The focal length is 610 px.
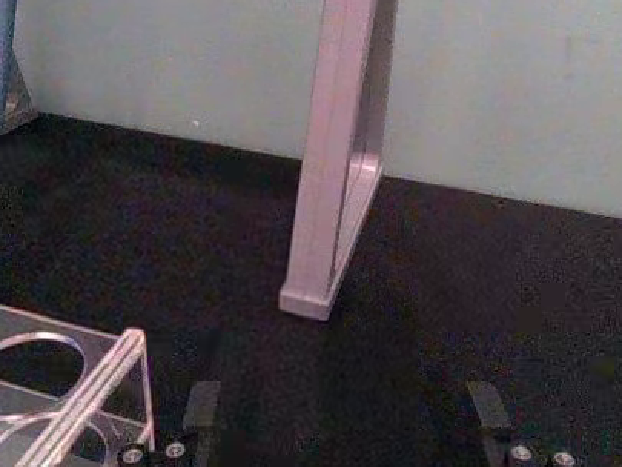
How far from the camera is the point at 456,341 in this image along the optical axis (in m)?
0.299

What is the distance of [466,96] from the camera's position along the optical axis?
1.337 feet

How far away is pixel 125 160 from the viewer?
43.1cm

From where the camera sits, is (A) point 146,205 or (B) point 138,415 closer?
(B) point 138,415

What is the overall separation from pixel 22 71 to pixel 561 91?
0.410m

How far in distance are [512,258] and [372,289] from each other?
97mm

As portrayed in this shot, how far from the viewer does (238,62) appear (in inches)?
17.23

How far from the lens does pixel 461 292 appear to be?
0.333 metres

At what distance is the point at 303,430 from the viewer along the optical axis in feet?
0.811

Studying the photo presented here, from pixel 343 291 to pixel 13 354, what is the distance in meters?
0.161

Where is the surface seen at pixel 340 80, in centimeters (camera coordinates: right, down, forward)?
(1.3, -6.8, 26.7)

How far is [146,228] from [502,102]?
247 mm

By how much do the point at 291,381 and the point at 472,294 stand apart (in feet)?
0.396

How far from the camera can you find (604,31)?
1.203 feet

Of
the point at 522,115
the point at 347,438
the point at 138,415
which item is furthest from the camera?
the point at 522,115

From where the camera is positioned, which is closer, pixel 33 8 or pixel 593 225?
pixel 593 225

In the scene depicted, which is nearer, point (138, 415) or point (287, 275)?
point (138, 415)

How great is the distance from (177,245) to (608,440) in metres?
0.236

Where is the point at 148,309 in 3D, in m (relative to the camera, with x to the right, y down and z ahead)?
(-0.080, 0.037, 0.299)

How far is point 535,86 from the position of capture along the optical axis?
15.56 inches

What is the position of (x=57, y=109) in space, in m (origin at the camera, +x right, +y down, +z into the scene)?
(-0.207, -0.101, 0.491)

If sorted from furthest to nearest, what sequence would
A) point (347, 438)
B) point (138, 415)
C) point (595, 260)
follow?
point (595, 260)
point (347, 438)
point (138, 415)

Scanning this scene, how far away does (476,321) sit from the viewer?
312mm
